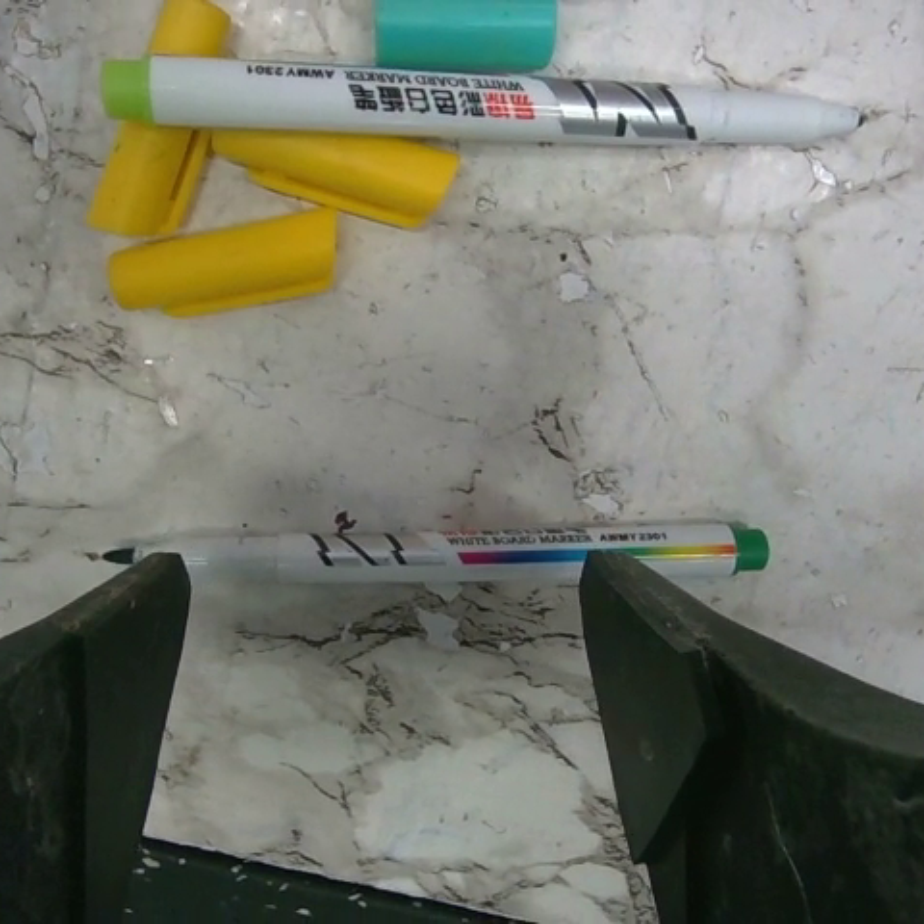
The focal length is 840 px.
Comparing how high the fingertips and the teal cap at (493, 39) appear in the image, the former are lower.
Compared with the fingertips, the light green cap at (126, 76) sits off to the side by 4 centimeters to the left.
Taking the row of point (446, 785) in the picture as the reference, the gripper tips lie above it.
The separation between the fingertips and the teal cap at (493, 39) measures 9 centimeters.
